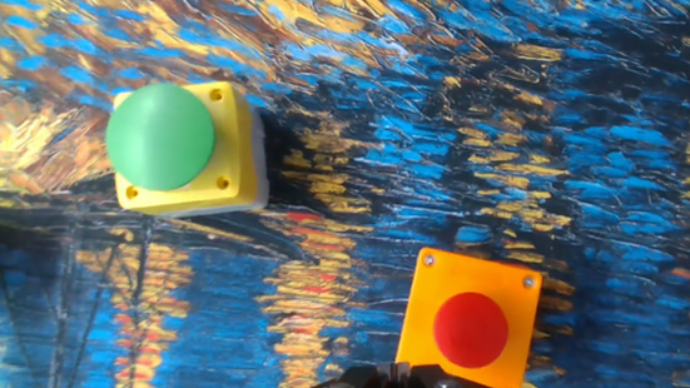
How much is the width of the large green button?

58 mm.

